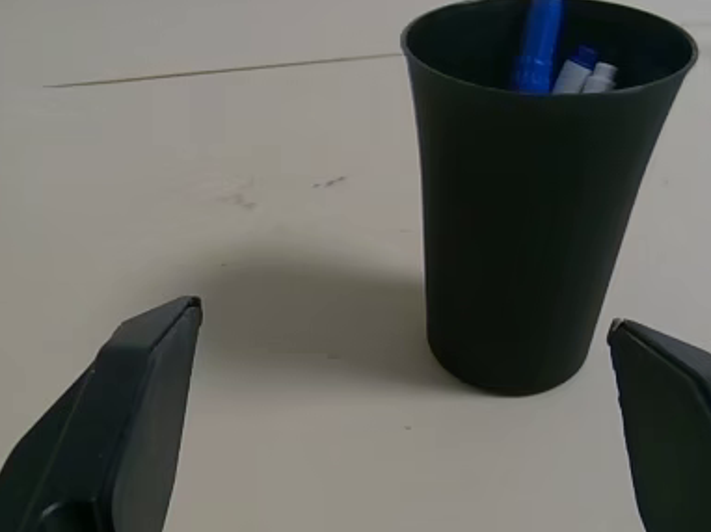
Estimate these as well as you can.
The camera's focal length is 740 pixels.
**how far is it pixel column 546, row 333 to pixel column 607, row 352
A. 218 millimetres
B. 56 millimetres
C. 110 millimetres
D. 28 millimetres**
B

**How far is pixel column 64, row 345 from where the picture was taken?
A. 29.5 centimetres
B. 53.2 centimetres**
A

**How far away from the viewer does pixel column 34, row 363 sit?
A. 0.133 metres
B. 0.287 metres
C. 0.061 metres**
B

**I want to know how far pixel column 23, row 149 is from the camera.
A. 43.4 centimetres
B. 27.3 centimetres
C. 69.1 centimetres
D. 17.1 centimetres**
A

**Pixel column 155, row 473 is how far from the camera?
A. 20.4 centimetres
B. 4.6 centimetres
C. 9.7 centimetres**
C

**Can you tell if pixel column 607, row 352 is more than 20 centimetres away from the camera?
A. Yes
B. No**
A

